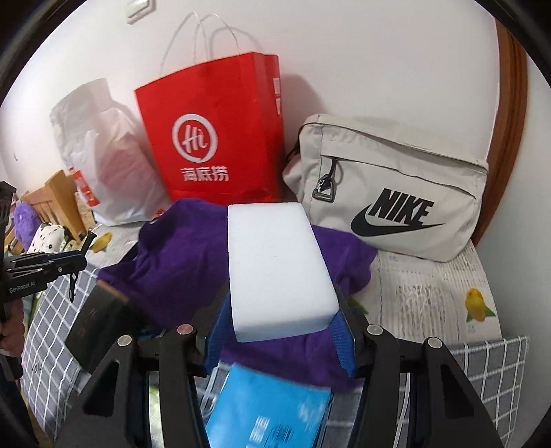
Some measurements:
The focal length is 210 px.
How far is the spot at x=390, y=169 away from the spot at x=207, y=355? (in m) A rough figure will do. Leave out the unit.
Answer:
0.29
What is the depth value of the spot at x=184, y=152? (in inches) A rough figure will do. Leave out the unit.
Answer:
12
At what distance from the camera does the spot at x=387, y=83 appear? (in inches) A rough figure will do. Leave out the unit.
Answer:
11
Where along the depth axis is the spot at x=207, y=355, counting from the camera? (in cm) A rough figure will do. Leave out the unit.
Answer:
6
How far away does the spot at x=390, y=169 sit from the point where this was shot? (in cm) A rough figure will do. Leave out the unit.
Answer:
25
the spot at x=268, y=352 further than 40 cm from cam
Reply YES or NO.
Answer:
NO
